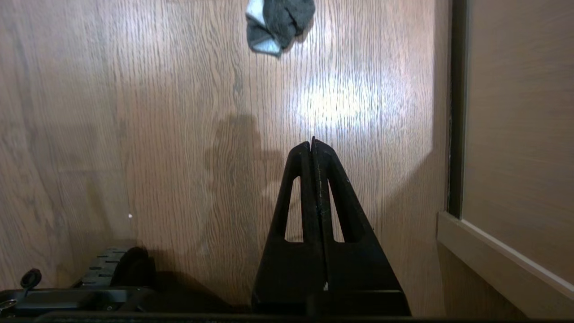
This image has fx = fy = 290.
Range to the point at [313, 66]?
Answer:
The depth is 53.3 centimeters.
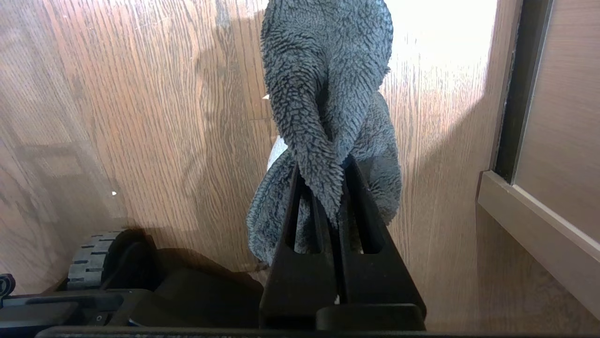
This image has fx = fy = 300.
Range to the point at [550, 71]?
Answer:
The depth is 34.4 centimeters.
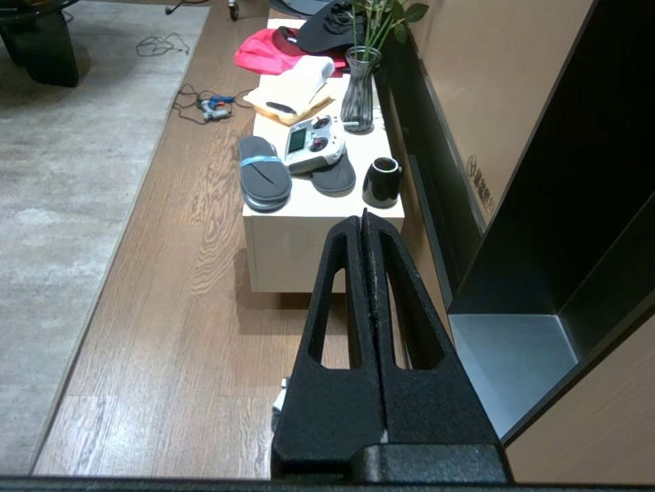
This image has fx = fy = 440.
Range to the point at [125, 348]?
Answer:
The depth is 120.0 centimeters.
